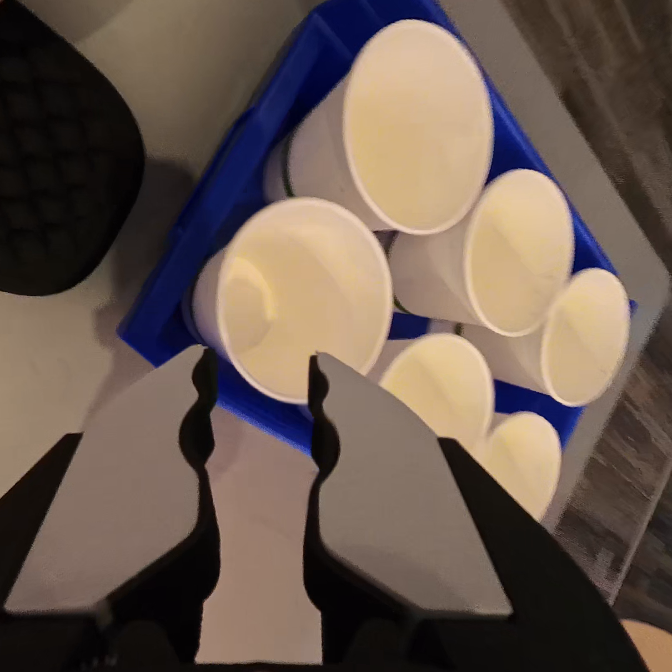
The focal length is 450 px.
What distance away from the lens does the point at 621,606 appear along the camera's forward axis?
241.9 cm

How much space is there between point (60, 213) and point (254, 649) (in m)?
0.34

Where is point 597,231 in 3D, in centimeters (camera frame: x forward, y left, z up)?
(52.4, -25.6, 10.0)

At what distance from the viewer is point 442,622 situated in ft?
0.20

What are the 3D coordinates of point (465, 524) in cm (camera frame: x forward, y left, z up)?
(7.6, -2.1, -3.2)

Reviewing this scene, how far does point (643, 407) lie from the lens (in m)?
2.29

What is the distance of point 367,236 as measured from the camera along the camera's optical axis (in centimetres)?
21.6

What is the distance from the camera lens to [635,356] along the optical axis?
1.958 ft

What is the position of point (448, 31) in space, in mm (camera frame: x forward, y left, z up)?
(232, -46, 134)

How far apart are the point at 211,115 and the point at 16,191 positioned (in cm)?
12.4

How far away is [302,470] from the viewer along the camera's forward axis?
1.112 feet

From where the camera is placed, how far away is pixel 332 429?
0.311 ft

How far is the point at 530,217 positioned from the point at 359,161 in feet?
0.39

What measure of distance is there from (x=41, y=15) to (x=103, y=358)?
0.576 feet

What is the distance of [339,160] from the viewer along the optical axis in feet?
0.70

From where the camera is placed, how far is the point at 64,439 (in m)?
0.08

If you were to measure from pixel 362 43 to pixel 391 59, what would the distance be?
0.189ft
